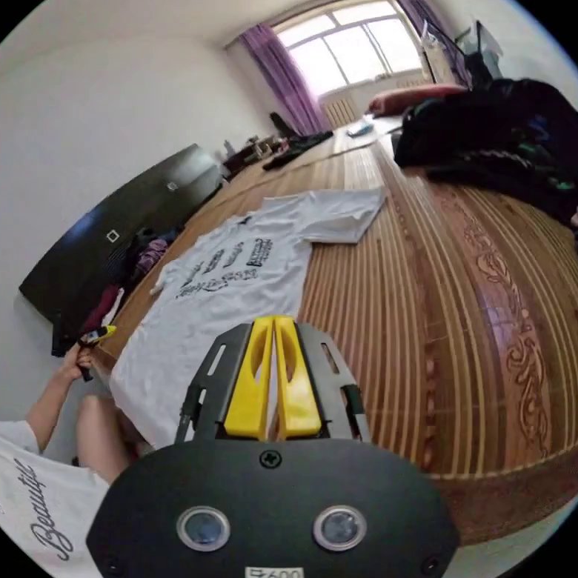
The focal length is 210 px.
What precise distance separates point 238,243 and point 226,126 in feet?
13.33

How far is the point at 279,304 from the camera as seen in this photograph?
0.49 m

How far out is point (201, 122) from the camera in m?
2.85

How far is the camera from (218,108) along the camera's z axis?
3.21 meters

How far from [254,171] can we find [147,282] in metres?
1.65

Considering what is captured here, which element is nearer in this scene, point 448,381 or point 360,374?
point 448,381

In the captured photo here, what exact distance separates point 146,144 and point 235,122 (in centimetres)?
227.3

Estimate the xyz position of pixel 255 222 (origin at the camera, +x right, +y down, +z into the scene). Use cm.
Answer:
(-15.1, -30.2, 91.3)

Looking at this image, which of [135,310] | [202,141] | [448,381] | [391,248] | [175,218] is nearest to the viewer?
[448,381]

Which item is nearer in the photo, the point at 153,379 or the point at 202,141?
the point at 153,379

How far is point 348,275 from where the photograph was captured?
459mm

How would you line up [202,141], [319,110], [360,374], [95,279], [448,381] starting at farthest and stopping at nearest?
1. [319,110]
2. [202,141]
3. [95,279]
4. [360,374]
5. [448,381]

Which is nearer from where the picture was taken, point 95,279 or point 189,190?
point 95,279

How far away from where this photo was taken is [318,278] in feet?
1.64

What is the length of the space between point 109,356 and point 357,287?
46.62 inches

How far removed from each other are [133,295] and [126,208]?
4.258ft

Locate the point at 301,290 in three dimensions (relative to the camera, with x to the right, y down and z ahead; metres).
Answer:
(0.031, 0.003, 0.495)

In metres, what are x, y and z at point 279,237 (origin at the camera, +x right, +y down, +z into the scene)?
(-0.032, -0.186, 0.738)

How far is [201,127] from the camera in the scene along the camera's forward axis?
285.8cm

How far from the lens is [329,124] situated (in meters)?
4.29

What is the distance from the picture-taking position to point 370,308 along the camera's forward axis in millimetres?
371

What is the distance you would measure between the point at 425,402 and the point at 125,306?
5.297 feet

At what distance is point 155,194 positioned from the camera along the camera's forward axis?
2087mm
